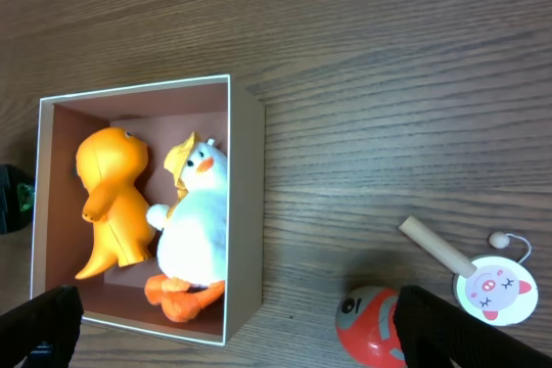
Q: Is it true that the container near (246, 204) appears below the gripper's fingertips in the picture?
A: no
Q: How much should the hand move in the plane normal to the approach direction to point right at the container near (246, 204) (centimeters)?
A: 1 cm right and 6 cm down
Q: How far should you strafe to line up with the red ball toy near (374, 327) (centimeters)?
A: 9 cm right
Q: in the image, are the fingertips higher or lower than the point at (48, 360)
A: higher
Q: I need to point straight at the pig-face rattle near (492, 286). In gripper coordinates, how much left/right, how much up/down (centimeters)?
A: 19 cm right and 10 cm down
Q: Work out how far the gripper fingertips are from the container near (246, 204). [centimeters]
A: 18 cm
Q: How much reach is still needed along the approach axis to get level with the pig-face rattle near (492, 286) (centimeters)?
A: 12 cm
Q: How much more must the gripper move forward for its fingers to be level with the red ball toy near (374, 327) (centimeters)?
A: 9 cm
